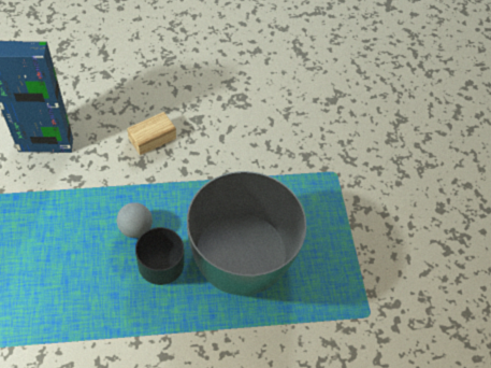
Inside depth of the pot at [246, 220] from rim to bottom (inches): 3.0in
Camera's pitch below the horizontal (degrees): 57 deg
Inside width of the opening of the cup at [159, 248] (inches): 2.1in
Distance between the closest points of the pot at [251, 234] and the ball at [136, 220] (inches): 2.0in
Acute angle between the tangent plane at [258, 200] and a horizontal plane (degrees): 81 deg
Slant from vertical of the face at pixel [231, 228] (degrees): 90 deg
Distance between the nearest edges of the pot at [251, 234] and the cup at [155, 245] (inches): 0.3in
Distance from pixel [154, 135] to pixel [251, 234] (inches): 7.2in
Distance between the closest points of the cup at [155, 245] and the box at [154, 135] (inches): 5.2in
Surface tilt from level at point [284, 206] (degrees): 83 deg
